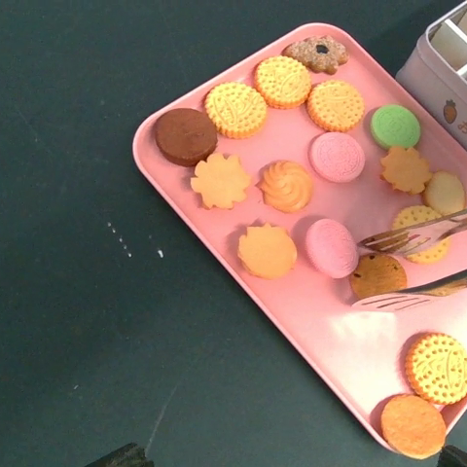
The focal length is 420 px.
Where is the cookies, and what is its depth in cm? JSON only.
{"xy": [285, 186], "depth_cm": 31.3}
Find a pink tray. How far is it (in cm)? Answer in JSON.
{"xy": [344, 355], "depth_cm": 29.3}
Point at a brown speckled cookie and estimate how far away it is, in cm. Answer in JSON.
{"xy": [377, 275], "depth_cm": 30.8}
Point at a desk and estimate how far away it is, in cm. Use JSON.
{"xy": [3, 195], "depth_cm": 28.7}
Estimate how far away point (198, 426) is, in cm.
26.5
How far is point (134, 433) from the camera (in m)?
0.26
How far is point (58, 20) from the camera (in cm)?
33.8
